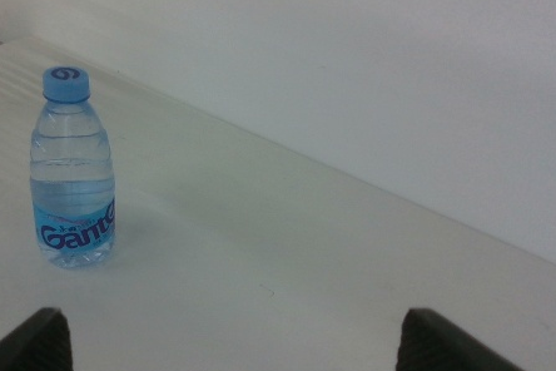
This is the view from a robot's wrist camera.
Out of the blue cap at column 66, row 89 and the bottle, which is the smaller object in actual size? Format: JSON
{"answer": "blue cap"}
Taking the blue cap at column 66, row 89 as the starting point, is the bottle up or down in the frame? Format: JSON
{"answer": "down"}
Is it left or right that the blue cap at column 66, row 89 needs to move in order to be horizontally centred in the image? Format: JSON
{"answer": "right"}
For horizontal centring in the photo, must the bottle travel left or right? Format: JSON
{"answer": "right"}
